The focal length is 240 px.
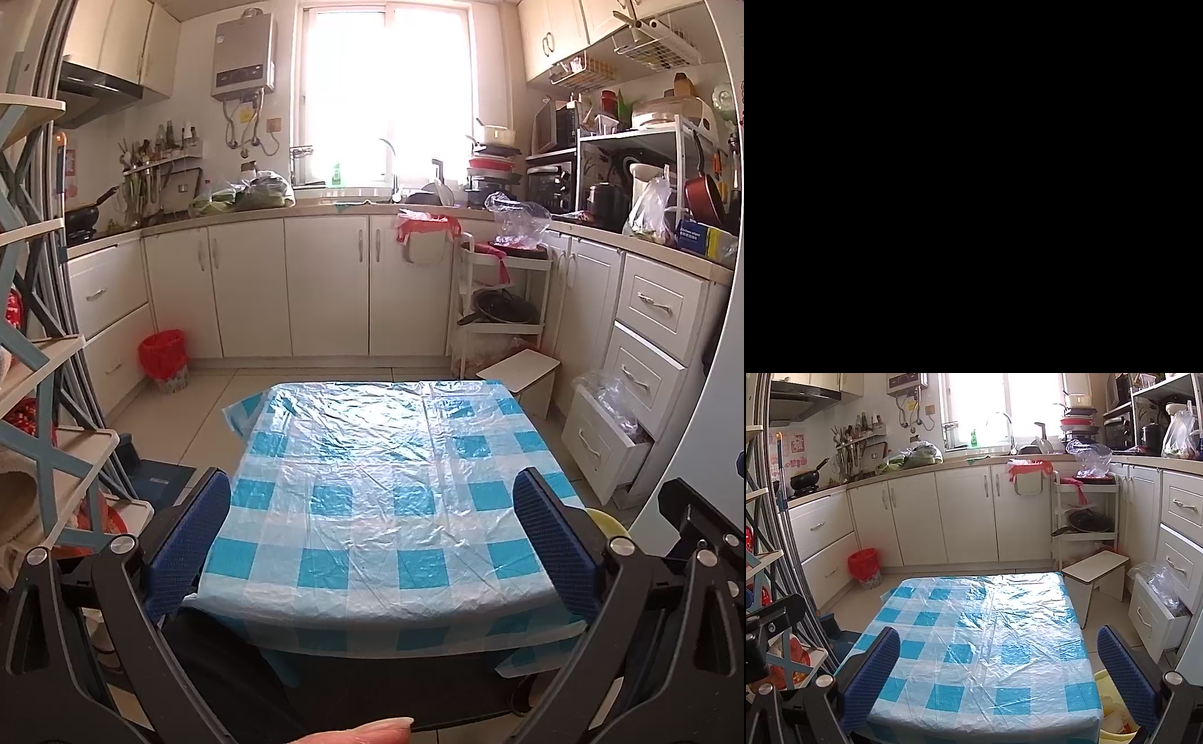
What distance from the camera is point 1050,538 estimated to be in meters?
1.53

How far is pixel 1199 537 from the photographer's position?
50.0cm

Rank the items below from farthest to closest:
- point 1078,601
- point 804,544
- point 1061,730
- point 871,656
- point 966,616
point 804,544 > point 1078,601 > point 966,616 > point 1061,730 > point 871,656

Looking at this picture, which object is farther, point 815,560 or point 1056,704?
point 815,560

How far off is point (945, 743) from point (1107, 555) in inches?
46.08

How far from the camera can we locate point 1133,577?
31.56 inches

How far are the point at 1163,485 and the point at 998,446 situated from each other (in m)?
1.43

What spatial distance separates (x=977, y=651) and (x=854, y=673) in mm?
399

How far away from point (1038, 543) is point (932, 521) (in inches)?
28.70

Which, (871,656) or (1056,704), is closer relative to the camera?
(871,656)

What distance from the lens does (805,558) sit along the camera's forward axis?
124.6 cm

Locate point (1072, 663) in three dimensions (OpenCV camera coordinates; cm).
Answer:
(16.7, 18.5, 37.2)

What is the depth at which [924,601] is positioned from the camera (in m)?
0.64

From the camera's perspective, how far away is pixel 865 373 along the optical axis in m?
1.71

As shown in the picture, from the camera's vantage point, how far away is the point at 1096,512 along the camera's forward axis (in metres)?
1.36

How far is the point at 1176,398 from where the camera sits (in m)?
0.72

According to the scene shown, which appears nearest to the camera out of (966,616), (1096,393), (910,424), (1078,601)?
(966,616)

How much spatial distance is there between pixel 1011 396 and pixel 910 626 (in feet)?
6.50

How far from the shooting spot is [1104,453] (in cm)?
100.4

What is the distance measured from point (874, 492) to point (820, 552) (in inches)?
22.71

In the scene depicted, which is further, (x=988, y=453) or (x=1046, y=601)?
(x=988, y=453)

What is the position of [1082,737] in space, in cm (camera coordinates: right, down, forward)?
(14.8, 25.9, 25.3)

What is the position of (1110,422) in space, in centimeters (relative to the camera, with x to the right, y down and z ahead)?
(91.1, -96.0, 130.5)
